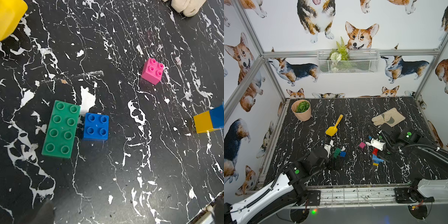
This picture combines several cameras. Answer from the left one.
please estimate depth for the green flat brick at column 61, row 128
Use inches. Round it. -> 8 in
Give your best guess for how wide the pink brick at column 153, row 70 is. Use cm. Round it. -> 4 cm
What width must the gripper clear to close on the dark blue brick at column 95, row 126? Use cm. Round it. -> 3 cm
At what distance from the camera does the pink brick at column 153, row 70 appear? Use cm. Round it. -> 28 cm
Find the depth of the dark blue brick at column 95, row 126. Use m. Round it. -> 0.22 m
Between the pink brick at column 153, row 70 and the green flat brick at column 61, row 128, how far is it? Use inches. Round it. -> 7 in
